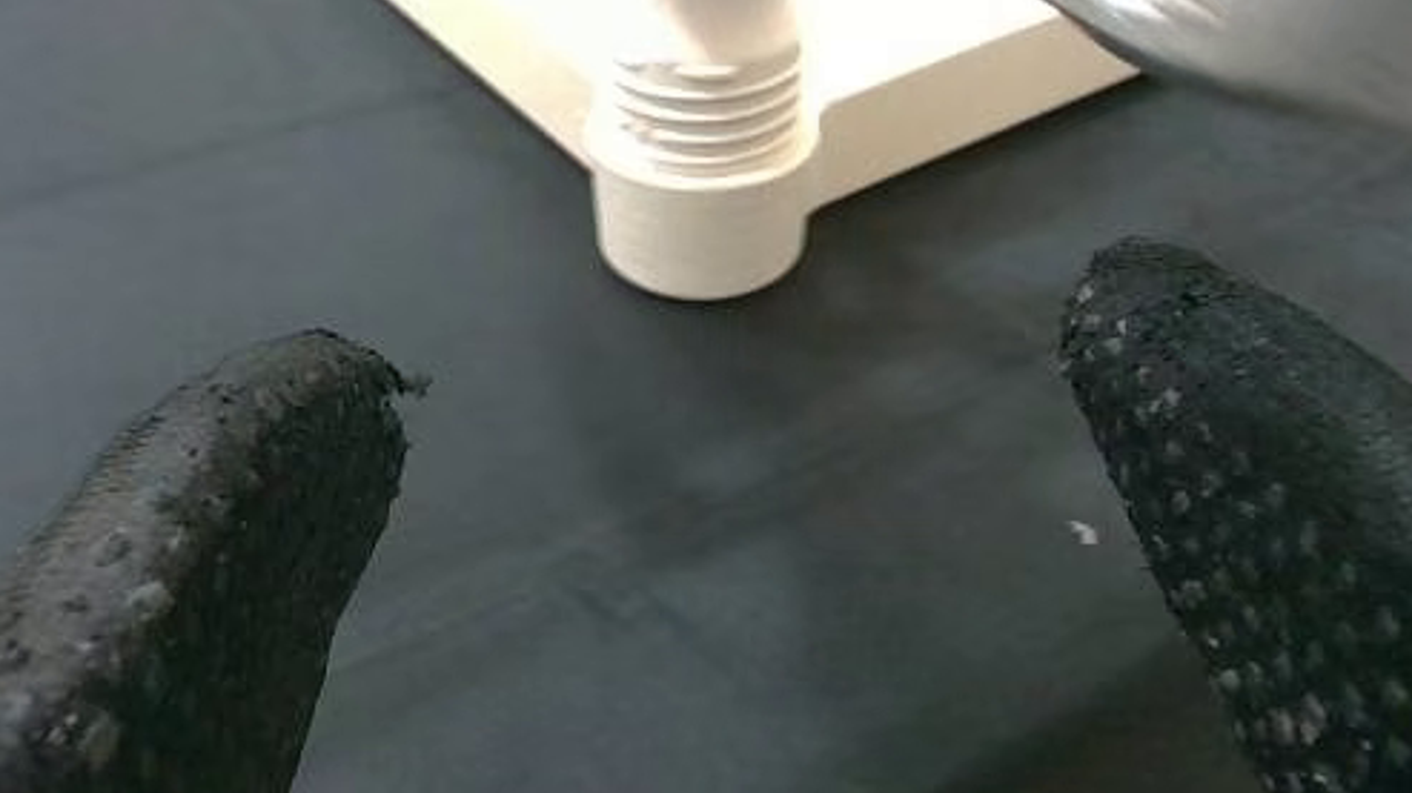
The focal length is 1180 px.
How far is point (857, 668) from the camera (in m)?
0.22
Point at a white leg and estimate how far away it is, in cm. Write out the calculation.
Pixel: (700, 124)
Edge pixels: (608, 50), (797, 50)
Size in pixels = 797 - 608 = 189 px
True size ≈ 4.4 cm
Depth = focal length · true size / size in pixels = 1180 · 4.4 / 189 = 27.5 cm
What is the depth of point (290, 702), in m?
0.08
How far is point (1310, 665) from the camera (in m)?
0.07
